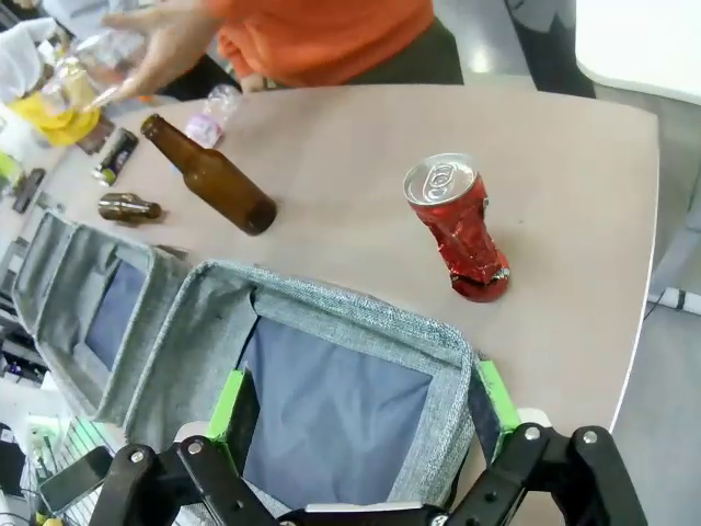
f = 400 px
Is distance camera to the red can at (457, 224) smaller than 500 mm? Yes
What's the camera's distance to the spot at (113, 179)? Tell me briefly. Around 759 mm.
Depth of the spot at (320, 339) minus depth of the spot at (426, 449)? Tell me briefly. 86 mm more distance.
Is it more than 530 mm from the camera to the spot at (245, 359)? No
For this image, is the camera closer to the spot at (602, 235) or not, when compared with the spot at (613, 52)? Yes
